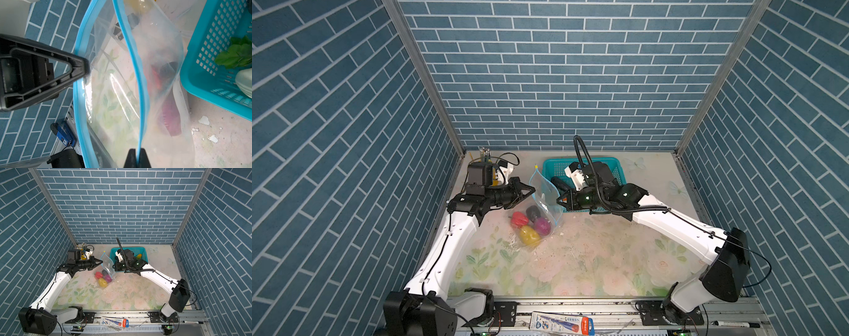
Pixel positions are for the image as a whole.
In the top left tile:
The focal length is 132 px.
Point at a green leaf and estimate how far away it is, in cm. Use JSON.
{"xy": [236, 54], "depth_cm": 24.0}
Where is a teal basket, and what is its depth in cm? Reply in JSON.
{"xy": [208, 38], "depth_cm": 22.9}
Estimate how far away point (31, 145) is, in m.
0.595
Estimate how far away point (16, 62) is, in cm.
11.5
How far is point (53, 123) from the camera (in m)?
0.605
